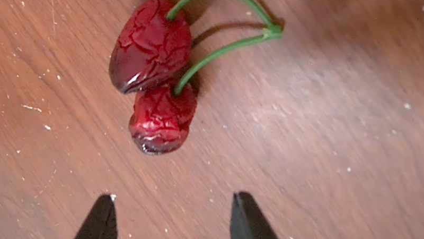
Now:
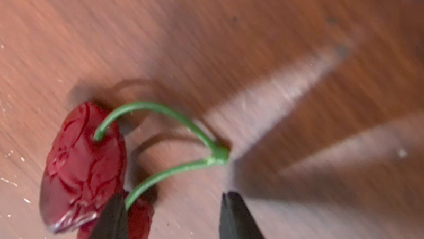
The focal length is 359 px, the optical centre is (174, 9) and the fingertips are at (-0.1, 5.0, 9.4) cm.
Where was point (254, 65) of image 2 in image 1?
out of view
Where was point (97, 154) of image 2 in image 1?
[170, 28]
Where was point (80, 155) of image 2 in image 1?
[156, 28]
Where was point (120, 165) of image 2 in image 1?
[187, 42]
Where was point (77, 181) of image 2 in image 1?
[154, 45]
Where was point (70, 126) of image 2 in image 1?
[143, 11]
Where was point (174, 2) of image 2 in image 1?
out of view
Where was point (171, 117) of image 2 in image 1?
[238, 0]
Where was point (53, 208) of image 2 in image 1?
[127, 69]
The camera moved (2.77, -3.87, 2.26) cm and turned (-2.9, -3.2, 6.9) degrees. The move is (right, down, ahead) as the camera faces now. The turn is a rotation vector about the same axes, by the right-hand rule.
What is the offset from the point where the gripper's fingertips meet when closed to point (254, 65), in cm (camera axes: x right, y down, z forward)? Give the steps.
Match in image 1: out of view, so can't triangulate
Depth by eye ≈ 7.6 cm
Right of the camera = (x − centre x) × depth / focal length = (254 − 174) × 7.6 / 359 = 1.7 cm
Down from the camera = (y − centre y) × depth / focal length = (65 − 9) × 7.6 / 359 = 1.2 cm
From the fingertips = (right, down, depth) − fingertips = (1.7, 1.2, 7.6) − (-0.1, 5.0, 9.4) = (1.8, -3.8, -1.8) cm
Between the fingers? no
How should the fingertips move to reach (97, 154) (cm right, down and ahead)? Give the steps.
Match in image 1: (170, 28)
Lens distortion: small
Without the rotation = (170, 28) rotated by (2.9, 3.2, -6.9) degrees = (191, 9)
Parallax in y = 9 − 154 = -145 px
Pixels from centre = 9 − 9 = 0 px
Depth = (focal length × move down − pixels from centre × move ahead) / parallax = (359 × (-3.87) − 0 × 2.26) / (-145) = (-1389.33 − 0) / (-145) = -1389.33 / (-145) = 9.6 cm
Right of the camera ≈ -2.1 cm
Down from the camera ≈ 3.6 cm
From the fingertips = (right, down, depth) − fingertips = (-2.1, 3.6, 9.6) − (-0.1, 5.0, 9.4) = (-2.0, -1.4, 0.2) cm
Between the fingers? maybe
